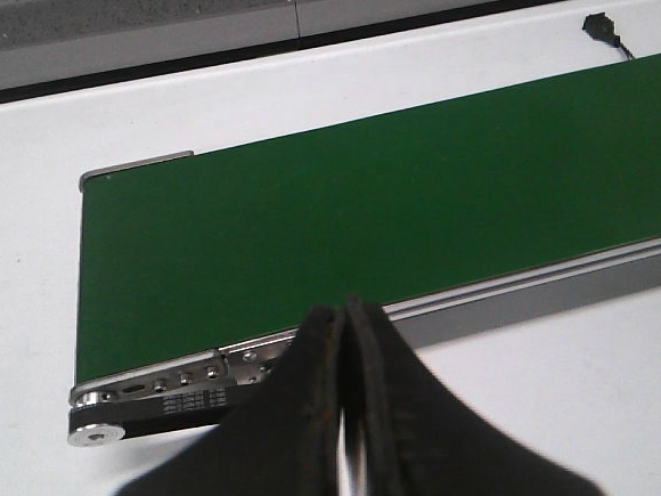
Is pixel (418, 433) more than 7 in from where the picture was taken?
no

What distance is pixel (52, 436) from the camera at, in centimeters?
around 36.3 cm

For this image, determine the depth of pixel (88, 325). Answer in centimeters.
around 32.5 cm

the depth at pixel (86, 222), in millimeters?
around 366 mm

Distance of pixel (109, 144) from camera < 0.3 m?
no

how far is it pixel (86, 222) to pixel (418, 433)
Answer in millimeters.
around 344 mm

